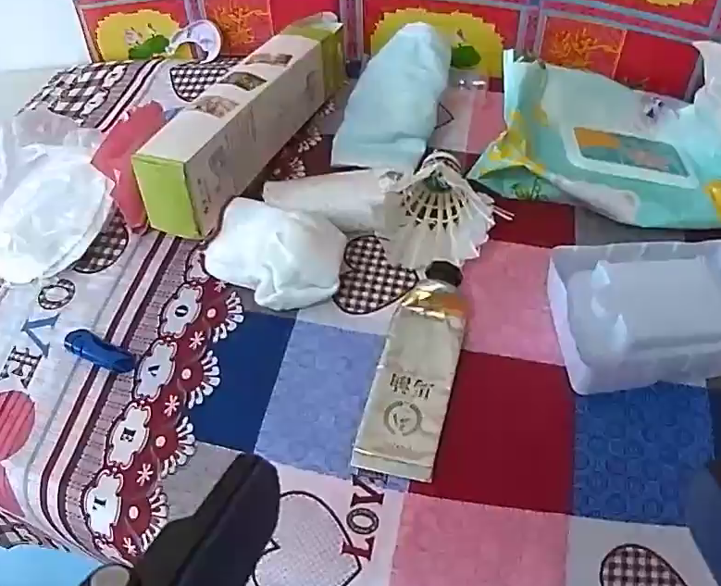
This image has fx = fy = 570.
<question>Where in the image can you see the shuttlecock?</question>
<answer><438, 208></answer>
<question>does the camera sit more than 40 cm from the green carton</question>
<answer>no</answer>
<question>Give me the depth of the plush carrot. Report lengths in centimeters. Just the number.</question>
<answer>not found</answer>
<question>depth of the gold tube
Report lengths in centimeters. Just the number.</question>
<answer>26.9</answer>
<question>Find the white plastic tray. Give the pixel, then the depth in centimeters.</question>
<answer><655, 315>, 25.0 cm</answer>
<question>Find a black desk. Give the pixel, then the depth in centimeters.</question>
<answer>no black desk in view</answer>
